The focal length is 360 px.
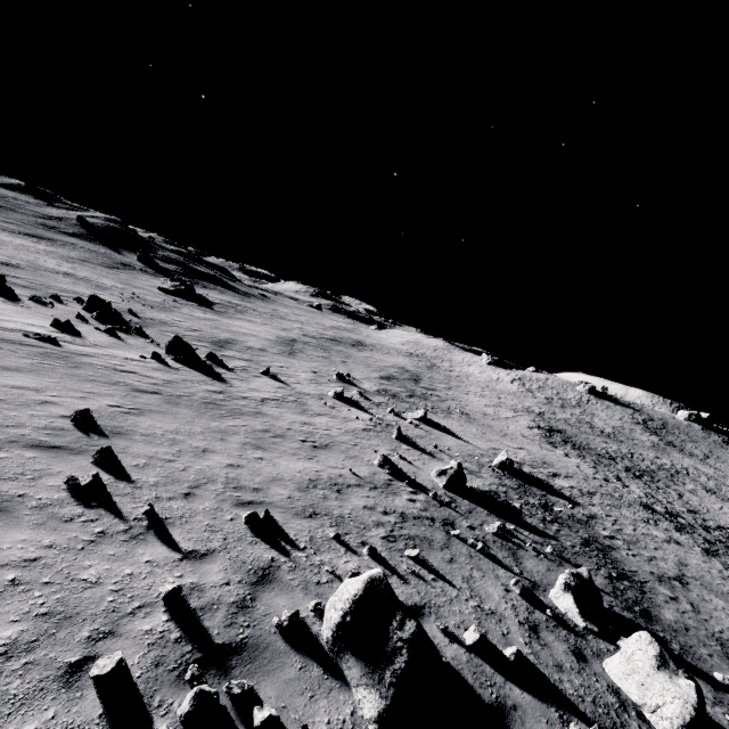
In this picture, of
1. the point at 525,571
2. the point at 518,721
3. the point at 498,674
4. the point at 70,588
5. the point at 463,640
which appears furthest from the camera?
the point at 525,571

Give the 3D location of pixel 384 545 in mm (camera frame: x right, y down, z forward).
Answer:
(495, 4485, 9055)

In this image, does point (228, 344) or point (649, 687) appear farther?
point (228, 344)

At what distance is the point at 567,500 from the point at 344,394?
16.0 metres

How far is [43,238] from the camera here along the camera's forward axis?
217 ft

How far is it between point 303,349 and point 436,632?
40.2m

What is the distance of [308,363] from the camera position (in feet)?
120

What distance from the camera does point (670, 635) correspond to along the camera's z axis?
1053cm

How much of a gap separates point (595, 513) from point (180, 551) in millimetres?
22146

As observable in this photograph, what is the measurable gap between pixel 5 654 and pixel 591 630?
11305 millimetres

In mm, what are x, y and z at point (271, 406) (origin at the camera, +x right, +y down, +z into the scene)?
(-4712, 2110, 18500)

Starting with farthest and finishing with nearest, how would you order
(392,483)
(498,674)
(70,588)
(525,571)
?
(392,483), (525,571), (498,674), (70,588)

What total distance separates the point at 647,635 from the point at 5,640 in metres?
10.7

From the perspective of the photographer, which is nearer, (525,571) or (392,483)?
(525,571)

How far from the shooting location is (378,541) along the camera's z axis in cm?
912

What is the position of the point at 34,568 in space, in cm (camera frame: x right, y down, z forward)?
(-414, 257, 457)

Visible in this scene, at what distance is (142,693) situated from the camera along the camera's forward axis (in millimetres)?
3697

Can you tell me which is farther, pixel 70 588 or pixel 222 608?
pixel 222 608

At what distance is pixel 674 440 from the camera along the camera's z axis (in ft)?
199

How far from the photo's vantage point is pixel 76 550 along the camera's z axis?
512 cm

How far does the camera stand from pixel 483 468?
21.2 m

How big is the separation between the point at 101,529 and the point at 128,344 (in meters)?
18.6

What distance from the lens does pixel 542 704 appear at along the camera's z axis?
19.8ft
